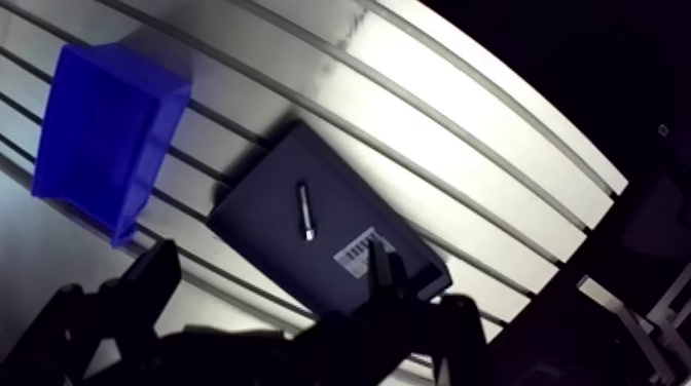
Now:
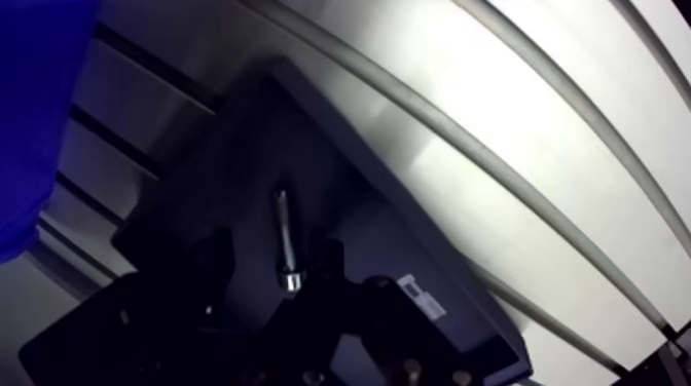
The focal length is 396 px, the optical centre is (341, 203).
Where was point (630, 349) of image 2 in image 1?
[534, 278]
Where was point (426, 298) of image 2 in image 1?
[382, 240]
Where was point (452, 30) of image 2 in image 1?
[382, 100]
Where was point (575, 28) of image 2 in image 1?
[447, 90]
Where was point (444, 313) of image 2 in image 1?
[394, 250]
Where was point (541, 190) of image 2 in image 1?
[440, 176]
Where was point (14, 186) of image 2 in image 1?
[138, 195]
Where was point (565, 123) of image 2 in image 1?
[447, 139]
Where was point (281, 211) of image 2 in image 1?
[303, 197]
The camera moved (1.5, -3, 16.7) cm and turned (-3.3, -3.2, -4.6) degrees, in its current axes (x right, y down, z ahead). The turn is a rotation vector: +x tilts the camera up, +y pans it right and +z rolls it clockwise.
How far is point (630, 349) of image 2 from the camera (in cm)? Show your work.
Same point in image 1: (534, 278)
Lens distortion: too large to triangulate
Depth ≈ 21.8 cm
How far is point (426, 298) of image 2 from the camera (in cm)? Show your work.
Same point in image 1: (382, 240)
Lens distortion: small
With the camera's turn undone = (382, 240) rotated by (3.3, 3.2, 4.6) degrees = (402, 221)
Parallax in y = 221 - 298 = -77 px
Pixels from centre = 221 - 203 = 18 px
Depth = (focal length * move down - pixels from centre * move ahead) / parallax = (396 * (-3) - 18 * 16.7) / (-77) = (-1188 - 300.6) / (-77) = -1488.6 / (-77) = 19.3 cm
